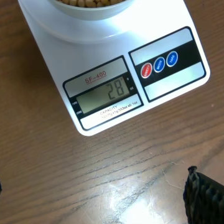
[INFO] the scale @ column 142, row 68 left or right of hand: right
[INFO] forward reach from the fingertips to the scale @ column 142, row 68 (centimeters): 13.3
